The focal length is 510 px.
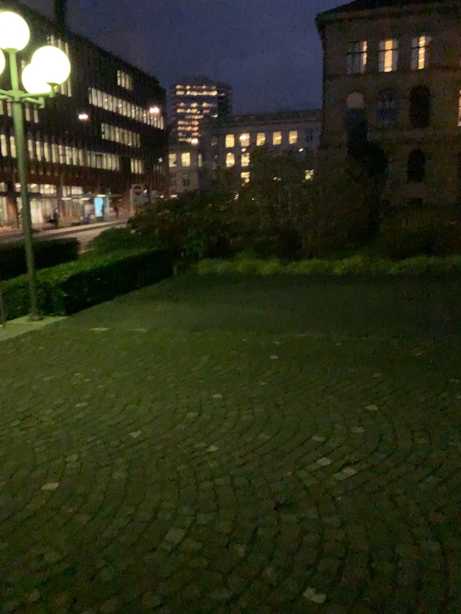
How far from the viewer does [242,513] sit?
8.61 ft

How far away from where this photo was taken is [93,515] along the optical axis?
2.65 m

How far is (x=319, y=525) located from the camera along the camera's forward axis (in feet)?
8.18

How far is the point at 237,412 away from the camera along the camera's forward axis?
388 centimetres

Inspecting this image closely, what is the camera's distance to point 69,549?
2.39 metres

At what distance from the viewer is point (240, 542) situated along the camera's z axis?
2.39 m

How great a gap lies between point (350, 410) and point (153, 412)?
1500 millimetres

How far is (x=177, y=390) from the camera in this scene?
14.4 feet

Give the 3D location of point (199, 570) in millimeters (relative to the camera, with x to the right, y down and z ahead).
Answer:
(-130, 1166, 2203)

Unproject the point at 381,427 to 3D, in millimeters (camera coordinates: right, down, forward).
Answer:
(1056, 880, 3551)

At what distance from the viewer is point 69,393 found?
443cm

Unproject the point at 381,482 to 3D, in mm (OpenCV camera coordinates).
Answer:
(849, 1015, 2854)

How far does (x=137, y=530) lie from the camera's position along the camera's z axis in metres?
2.52

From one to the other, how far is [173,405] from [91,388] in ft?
2.94

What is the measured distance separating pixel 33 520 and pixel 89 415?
1.35m

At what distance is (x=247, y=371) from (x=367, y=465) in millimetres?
1899

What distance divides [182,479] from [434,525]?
136cm

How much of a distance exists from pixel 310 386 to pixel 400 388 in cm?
75
